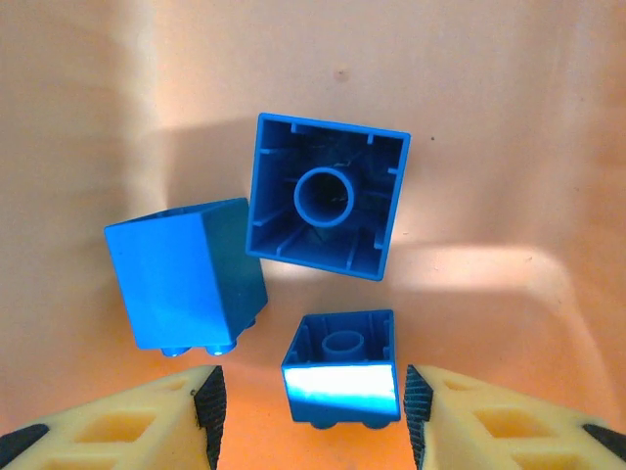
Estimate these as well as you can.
[request] Where does the smallest blue brick sit laterally compared with the fingertips (cm)?
[reply] right 0.7
